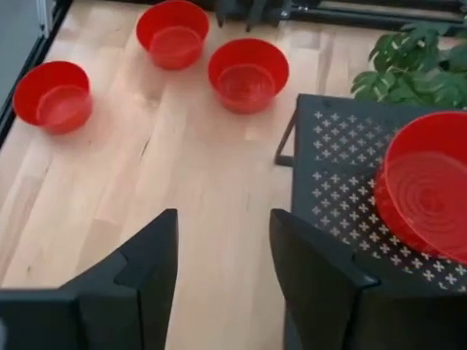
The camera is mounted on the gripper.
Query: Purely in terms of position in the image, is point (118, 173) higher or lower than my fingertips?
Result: higher
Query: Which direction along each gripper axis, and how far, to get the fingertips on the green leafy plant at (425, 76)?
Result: right: 28.3 cm; up: 3.5 cm; forward: 31.1 cm
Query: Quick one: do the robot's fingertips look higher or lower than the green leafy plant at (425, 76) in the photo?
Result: lower
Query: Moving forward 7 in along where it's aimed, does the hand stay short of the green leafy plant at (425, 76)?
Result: yes
